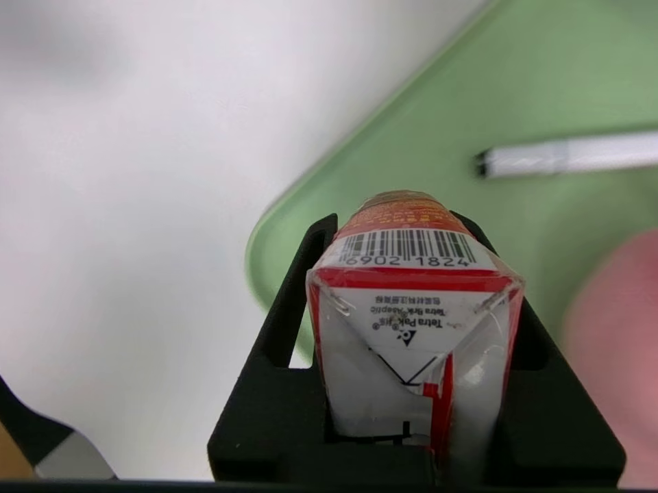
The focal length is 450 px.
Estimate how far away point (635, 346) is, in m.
0.144
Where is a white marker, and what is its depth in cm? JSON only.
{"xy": [627, 153], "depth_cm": 19.9}
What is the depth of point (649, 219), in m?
0.210
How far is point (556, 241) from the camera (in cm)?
21.7
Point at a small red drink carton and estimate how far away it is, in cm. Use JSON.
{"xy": [412, 301], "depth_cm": 6.2}
